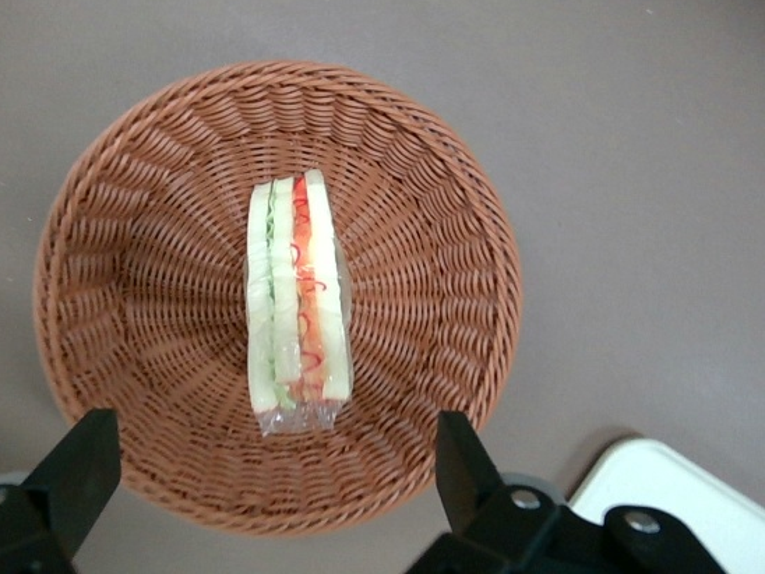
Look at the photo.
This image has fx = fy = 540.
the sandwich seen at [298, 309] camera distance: 27.6 cm
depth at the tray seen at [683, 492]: 41.3 cm
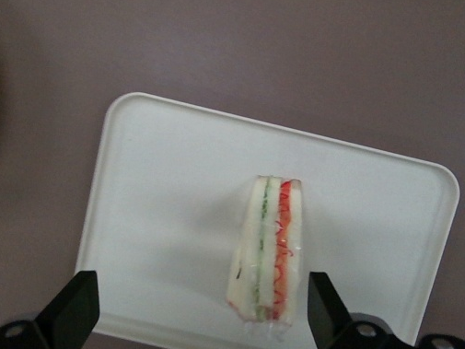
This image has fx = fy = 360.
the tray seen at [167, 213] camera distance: 38.2 cm
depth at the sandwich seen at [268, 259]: 33.2 cm
